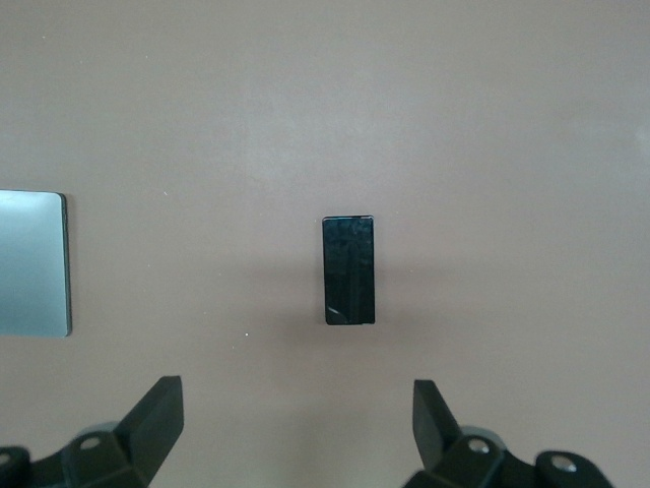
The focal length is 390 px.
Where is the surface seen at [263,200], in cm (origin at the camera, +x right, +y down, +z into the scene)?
(-9.1, -6.3, 55.7)

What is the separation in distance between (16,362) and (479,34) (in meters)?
0.822

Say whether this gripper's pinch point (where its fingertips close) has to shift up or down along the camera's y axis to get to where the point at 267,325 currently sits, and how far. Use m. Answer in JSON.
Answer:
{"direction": "down", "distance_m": 0.059}

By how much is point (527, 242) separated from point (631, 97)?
0.239 meters

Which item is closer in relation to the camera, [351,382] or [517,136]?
[517,136]

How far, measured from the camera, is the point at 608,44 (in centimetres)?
52.5

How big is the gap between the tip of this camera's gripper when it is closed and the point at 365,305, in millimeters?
408

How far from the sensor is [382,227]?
1.842ft

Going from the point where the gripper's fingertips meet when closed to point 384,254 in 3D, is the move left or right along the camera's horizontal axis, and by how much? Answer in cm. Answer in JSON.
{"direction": "right", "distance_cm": 9.2}

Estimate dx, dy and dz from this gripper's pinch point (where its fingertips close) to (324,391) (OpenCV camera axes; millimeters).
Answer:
(6, 162, 431)

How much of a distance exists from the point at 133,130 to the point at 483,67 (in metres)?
0.490

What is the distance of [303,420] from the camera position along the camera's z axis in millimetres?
601

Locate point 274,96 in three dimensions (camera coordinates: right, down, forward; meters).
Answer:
(-0.072, -0.205, 0.537)

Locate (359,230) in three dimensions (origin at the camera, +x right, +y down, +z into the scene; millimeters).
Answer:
(44, -22, 557)

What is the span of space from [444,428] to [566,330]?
22.42 inches

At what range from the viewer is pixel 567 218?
1.828 feet

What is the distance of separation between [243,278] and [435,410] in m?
0.476

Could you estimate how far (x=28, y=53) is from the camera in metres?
0.531

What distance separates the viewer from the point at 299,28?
525 millimetres

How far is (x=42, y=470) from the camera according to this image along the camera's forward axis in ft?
0.338

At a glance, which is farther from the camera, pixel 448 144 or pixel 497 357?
pixel 497 357

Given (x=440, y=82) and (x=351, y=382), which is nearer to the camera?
(x=440, y=82)

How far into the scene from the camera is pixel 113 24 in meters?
0.526

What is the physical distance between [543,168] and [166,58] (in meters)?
0.544

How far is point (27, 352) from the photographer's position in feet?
1.932
